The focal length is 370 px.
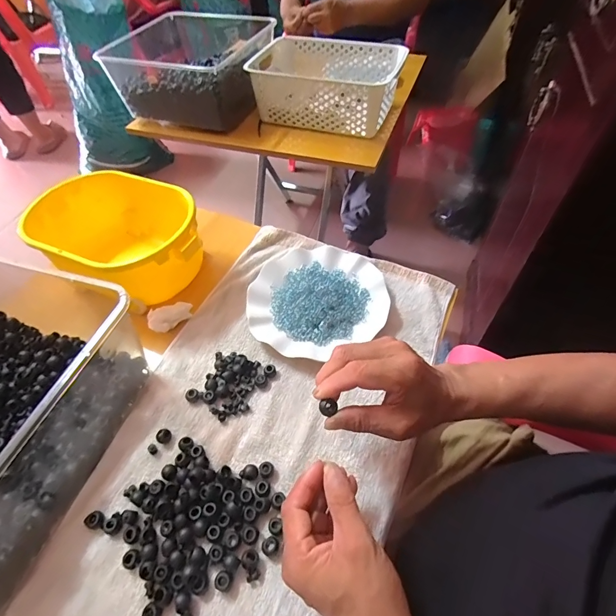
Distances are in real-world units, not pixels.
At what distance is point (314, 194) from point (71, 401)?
3.865 ft

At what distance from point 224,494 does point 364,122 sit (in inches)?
28.04

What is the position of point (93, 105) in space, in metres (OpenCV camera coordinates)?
(-0.785, -0.744, 1.348)

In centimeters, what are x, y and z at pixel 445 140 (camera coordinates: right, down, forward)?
(52.4, -63.5, 139.5)

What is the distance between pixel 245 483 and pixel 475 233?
123.2 centimetres

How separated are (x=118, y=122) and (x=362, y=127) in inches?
42.70

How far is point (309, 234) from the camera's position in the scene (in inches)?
60.62

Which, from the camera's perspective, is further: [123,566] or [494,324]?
[494,324]

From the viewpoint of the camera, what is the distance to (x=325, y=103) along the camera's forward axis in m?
0.745

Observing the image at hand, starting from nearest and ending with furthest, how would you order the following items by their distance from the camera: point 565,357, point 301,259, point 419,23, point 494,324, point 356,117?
1. point 565,357
2. point 301,259
3. point 356,117
4. point 494,324
5. point 419,23

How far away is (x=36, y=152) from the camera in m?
1.829

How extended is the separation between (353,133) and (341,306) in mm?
483

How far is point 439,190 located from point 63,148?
6.147ft

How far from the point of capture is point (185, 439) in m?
0.393

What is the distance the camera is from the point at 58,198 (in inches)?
21.11

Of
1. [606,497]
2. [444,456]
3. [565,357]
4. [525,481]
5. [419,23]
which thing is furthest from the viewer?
[419,23]

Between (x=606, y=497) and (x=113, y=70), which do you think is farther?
(x=113, y=70)

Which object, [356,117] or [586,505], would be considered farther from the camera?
[356,117]

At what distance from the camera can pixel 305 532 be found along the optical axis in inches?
11.10

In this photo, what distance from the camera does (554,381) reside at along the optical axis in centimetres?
34.0

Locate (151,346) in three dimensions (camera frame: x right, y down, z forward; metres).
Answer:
(-0.252, 0.061, 0.592)

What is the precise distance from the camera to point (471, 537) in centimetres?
29.5

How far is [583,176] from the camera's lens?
57.5cm
